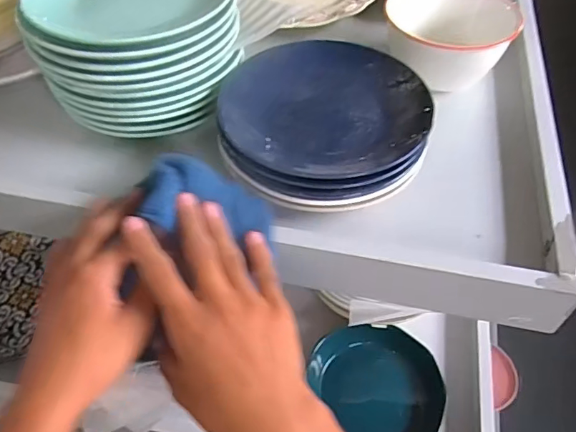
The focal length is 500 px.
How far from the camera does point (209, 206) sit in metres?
0.378

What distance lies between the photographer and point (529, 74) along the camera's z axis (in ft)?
1.773

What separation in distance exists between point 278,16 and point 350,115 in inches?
4.96

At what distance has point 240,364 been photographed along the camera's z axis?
12.22 inches

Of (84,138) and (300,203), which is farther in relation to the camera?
(84,138)

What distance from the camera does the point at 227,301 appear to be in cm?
33.3

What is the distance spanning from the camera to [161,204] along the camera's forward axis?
37.4 centimetres

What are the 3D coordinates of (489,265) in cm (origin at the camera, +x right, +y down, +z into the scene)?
(16.1, 4.0, 39.5)

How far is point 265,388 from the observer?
0.992 feet

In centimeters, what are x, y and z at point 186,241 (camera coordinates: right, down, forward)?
(-7.3, 1.8, 35.5)

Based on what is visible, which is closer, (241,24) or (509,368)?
(241,24)

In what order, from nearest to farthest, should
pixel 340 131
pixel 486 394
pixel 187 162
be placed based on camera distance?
pixel 187 162 → pixel 340 131 → pixel 486 394

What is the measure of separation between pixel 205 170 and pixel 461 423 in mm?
513

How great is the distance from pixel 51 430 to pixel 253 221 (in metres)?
0.195

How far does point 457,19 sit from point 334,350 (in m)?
0.425

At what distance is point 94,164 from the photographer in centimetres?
71.6

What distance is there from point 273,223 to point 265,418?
15.5cm

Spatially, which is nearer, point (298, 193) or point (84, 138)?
point (298, 193)

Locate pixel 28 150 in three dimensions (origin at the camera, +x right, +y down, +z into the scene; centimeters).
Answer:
(-36.8, -9.3, 70.5)

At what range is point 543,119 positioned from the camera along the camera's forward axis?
19.49 inches

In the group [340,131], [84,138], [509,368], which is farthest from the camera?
[509,368]

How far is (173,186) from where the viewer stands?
382 mm

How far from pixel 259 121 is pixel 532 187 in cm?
25.9
